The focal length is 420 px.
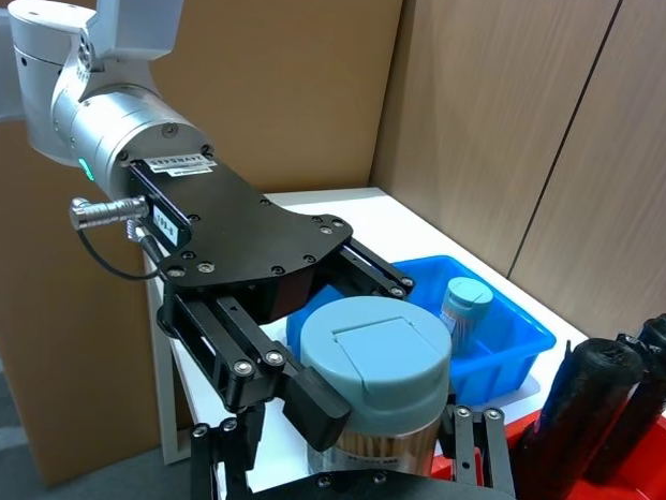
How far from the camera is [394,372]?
0.123 m

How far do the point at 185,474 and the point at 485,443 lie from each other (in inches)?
40.33

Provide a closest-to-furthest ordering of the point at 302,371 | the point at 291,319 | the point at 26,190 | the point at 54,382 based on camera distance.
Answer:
the point at 302,371 < the point at 291,319 < the point at 26,190 < the point at 54,382

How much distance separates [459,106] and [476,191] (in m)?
0.143

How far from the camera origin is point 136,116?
19.7 cm

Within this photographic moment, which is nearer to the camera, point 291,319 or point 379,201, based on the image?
point 291,319

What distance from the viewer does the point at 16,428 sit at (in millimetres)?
1026

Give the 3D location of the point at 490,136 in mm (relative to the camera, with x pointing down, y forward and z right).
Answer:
(-175, 650, 244)

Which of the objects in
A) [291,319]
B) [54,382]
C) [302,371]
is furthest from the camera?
[54,382]

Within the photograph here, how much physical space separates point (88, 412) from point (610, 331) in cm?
94.4

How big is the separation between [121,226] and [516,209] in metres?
0.631

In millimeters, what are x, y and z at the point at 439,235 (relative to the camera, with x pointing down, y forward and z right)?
(-26, 764, 192)

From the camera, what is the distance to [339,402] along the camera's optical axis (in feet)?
0.394

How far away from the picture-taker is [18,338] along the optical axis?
70.7 cm

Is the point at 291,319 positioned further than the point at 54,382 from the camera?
No

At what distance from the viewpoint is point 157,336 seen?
807 millimetres

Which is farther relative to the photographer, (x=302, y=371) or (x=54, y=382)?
(x=54, y=382)

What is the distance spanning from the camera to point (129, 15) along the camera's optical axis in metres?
0.181

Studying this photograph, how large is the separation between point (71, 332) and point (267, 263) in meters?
0.754

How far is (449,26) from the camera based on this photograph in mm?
681

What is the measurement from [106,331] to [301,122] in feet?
1.738

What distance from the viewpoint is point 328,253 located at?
0.173 metres

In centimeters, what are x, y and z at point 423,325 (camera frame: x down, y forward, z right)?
(2.7, 15.0, 3.2)
